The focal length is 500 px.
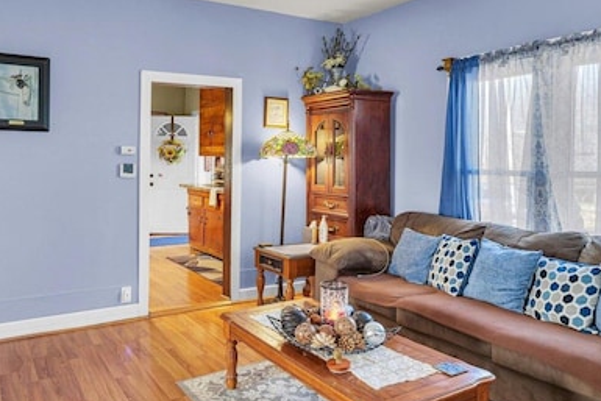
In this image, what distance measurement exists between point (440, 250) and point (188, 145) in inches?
226

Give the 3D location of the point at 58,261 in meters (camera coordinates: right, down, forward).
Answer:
(-1.87, 0.47, 3.70)

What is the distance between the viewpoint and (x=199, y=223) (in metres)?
6.50

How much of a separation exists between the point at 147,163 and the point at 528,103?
290 cm

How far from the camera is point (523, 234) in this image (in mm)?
3416

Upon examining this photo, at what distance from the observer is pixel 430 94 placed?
4.25 meters

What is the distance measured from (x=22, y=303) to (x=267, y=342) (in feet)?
7.19

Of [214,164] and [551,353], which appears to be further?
[214,164]

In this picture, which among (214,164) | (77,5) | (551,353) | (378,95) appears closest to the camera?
(551,353)

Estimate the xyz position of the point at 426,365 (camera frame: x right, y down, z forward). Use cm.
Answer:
(53, 71, 229)

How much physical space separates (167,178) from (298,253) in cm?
474

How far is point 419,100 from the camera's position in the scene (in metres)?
4.35

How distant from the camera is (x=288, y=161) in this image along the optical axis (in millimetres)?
4910

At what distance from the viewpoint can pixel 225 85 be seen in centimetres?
444

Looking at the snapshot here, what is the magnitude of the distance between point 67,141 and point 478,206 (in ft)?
10.4

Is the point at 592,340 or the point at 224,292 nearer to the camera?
the point at 592,340

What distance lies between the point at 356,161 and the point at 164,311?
2.10m

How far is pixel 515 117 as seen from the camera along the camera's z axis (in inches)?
141

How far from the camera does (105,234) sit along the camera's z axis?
153 inches

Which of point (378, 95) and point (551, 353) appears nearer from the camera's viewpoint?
point (551, 353)

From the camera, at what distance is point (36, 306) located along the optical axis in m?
3.65

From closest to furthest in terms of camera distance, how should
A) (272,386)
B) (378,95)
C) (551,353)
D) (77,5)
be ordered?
(551,353) → (272,386) → (77,5) → (378,95)

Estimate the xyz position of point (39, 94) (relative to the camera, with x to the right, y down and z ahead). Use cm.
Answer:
(-197, -80, 349)
